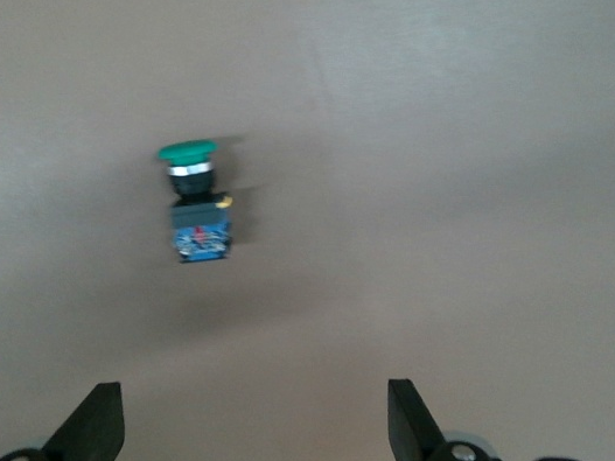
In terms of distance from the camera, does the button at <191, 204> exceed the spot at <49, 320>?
no

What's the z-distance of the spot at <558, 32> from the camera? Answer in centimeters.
around 30.1 centimeters

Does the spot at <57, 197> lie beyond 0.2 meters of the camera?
yes

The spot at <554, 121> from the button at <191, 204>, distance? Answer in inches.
around 10.0 inches

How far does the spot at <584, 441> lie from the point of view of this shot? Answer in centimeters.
around 38.3 centimeters

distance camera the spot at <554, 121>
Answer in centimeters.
around 31.6 centimeters

